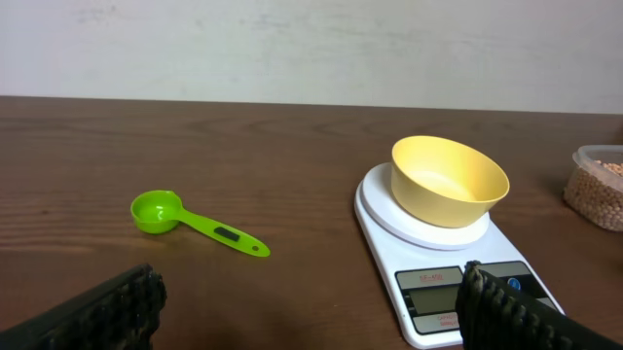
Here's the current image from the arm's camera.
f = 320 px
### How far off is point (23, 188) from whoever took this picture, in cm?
approx. 34.0 centimeters

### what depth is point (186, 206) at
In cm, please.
approx. 34.8 centimeters

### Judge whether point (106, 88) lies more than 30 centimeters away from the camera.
yes

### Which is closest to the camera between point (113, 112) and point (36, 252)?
point (36, 252)

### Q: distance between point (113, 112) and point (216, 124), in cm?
approx. 16.6 centimeters

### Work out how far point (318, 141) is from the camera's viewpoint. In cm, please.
approx. 50.5 centimeters

